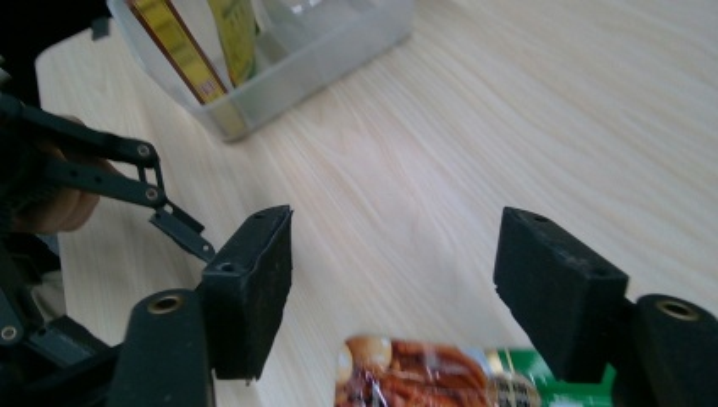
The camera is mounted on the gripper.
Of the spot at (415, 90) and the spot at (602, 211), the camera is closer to the spot at (602, 211).
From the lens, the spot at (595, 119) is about 27.1 cm away.
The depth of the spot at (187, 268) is 26.8 cm.
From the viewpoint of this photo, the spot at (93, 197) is 22.6 cm away.
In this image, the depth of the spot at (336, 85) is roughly 33.8 cm.
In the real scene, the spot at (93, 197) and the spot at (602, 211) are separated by 32.0 cm, point to point.
